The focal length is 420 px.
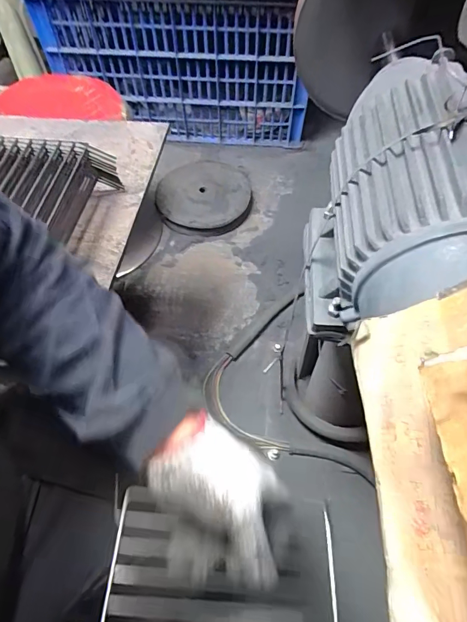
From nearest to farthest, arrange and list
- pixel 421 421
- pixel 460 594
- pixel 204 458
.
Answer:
pixel 460 594 → pixel 421 421 → pixel 204 458

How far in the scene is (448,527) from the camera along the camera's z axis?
0.620 feet

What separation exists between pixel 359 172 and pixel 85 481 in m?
0.44

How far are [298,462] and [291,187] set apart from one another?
2.932 ft

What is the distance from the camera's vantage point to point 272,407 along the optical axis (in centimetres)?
96.8

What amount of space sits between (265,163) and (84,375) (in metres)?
1.32

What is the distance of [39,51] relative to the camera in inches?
52.86

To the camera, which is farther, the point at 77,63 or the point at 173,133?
the point at 173,133

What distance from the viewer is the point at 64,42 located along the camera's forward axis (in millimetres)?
1274

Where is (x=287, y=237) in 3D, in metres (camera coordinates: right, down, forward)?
(0.157, -0.214, 1.241)

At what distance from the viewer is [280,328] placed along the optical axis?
3.601 feet

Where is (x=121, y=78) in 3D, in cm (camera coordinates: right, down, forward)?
(-35.0, -73.3, 133.5)

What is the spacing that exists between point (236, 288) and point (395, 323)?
0.94 meters

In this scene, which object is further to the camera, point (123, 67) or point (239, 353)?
point (123, 67)

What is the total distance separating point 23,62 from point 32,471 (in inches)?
56.29

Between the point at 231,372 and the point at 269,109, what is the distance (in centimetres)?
94.2

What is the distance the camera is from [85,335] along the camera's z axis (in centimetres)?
34.3

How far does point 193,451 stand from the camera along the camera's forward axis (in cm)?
32.8

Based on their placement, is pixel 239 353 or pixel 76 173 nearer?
pixel 76 173

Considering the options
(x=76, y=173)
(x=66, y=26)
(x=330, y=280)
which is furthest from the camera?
(x=66, y=26)

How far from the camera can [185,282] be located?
1182 millimetres

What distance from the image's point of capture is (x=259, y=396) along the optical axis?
982mm

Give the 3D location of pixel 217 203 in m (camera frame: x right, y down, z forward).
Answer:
(-0.046, -0.320, 1.269)
